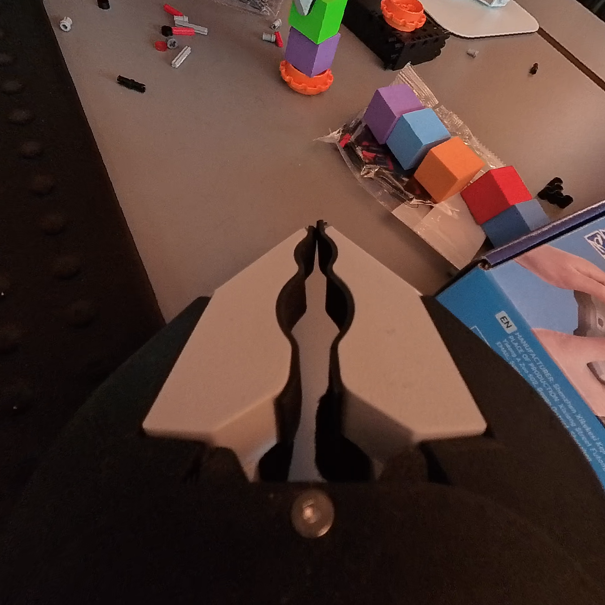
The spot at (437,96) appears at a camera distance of 289 mm.
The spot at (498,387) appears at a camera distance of 72 mm.
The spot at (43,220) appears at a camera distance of 151 mm.
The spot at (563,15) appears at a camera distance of 432 mm.
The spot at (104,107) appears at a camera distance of 210 mm.
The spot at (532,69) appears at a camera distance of 341 mm.
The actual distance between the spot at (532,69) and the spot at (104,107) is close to 403 mm.
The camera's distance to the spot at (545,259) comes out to 152 mm.
